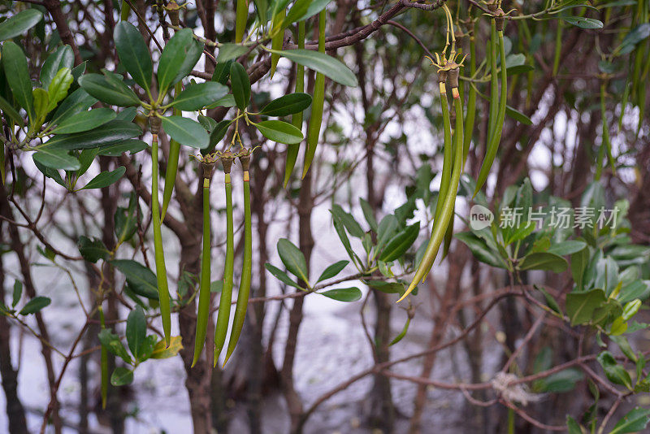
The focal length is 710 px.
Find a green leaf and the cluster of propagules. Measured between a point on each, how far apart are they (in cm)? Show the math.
Green leaf: pixel (94, 136), depth ≈ 71.4 cm
Cluster of propagules: pixel (229, 258), depth ≈ 67.3 cm
Offset across the image ≈ 18.5 cm
Depth offset = 71.4 - 67.3 = 4.1 cm
Distance = √(offset across the image² + depth offset²) = √(18.5² + 4.1²) = 18.9 cm
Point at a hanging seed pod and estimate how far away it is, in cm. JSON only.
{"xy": [158, 236], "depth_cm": 64.4}
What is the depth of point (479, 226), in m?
1.02
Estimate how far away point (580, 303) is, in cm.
98.7
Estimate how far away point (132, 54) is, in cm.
65.5
